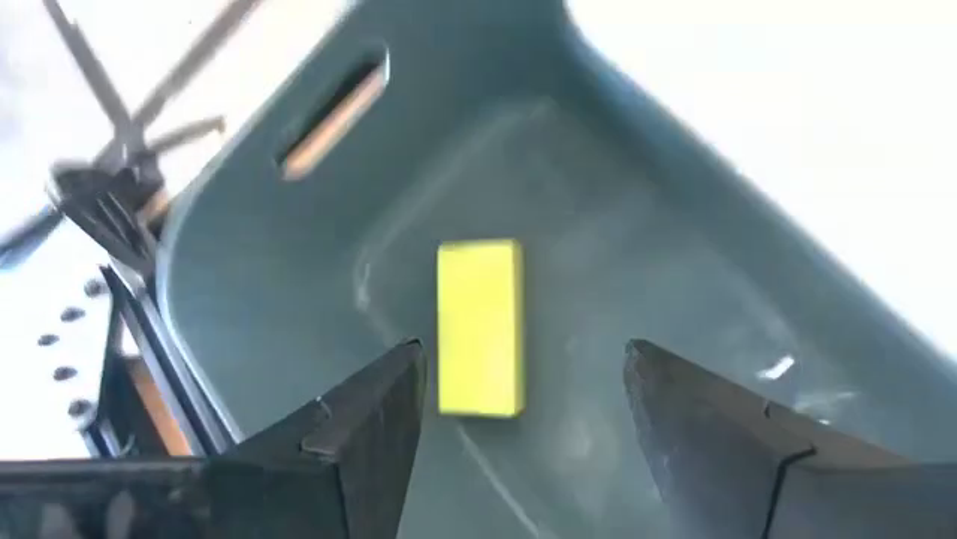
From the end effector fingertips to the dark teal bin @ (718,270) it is 10.1cm.
